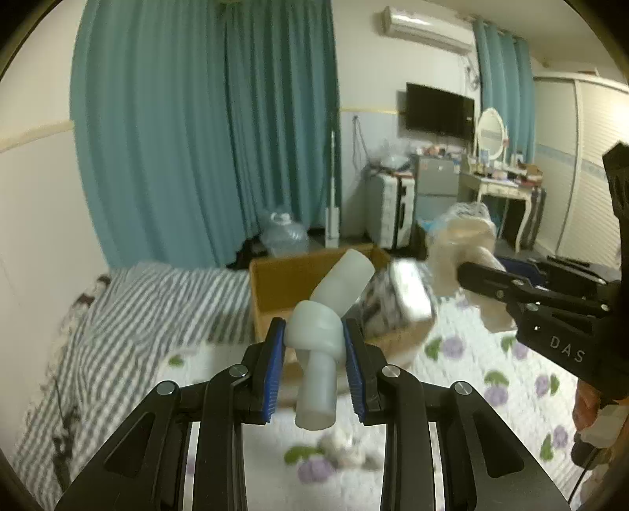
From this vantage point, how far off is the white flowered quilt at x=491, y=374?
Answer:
Approximately 25.7 centimeters
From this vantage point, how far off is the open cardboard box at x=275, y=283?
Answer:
Approximately 35.2 centimeters
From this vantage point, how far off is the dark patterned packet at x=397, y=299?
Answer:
Approximately 27.0 centimeters
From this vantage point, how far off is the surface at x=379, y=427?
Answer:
Approximately 23.9 centimeters
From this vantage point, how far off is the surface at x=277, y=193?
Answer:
Approximately 201.3 centimeters
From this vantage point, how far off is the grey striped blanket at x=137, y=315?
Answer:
Approximately 36.6 centimeters
